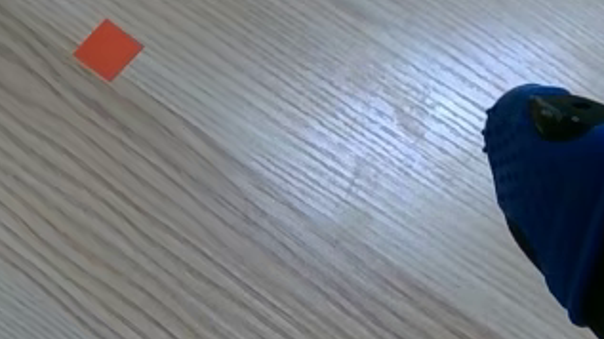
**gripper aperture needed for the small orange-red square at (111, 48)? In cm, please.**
2.0 centimeters

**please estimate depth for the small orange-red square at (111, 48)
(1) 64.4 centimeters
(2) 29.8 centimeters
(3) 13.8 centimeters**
2

